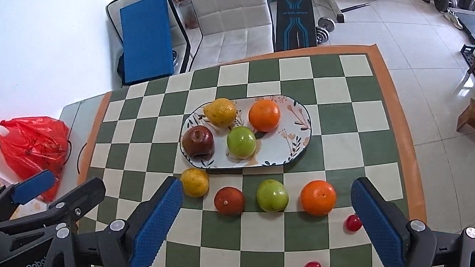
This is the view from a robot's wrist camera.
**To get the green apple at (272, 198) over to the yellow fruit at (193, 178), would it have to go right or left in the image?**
Left

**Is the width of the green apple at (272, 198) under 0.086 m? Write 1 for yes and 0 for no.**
1

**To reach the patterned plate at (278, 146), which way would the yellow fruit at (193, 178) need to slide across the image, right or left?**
Right

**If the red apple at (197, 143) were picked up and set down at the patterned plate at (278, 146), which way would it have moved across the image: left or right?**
Right

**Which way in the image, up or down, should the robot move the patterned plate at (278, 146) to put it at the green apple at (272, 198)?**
Down

